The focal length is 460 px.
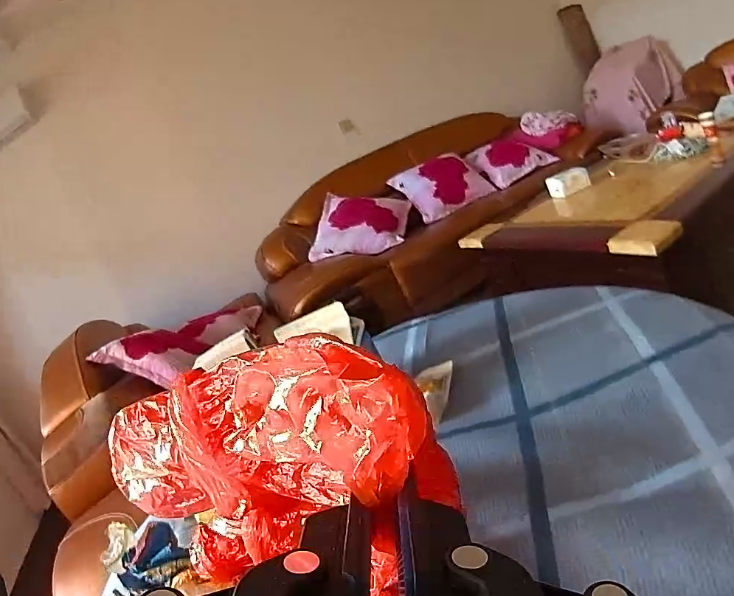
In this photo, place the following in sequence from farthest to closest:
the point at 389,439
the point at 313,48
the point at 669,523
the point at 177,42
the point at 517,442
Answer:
the point at 313,48 → the point at 177,42 → the point at 517,442 → the point at 669,523 → the point at 389,439

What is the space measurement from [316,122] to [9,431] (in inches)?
105.79

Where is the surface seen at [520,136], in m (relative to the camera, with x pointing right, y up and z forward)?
(0.958, 1.053, 2.667)

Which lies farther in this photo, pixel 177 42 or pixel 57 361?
pixel 177 42

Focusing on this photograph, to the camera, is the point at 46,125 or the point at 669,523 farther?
the point at 46,125

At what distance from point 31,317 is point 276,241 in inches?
62.74

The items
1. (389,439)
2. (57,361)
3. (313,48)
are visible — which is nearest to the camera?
(389,439)

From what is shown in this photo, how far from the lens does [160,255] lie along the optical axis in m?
2.517

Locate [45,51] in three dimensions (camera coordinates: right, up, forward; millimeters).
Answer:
(-2054, 1690, 2079)

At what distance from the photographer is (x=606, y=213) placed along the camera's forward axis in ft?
3.646

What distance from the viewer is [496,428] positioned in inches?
12.13

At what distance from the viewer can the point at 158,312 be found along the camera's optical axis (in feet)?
8.290

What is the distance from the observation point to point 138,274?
247.5 cm

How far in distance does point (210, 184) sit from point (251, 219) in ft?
1.113

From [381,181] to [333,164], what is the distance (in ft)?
1.431

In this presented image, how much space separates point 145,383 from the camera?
4.779ft

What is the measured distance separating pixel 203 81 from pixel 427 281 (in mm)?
1903

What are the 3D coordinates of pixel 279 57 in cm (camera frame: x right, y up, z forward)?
(-56.6, 159.8, 266.7)

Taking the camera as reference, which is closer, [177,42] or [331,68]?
[177,42]

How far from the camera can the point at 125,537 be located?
0.303 metres

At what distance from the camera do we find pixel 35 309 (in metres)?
2.225

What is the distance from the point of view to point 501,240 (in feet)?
4.408

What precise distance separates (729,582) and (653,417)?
125 millimetres
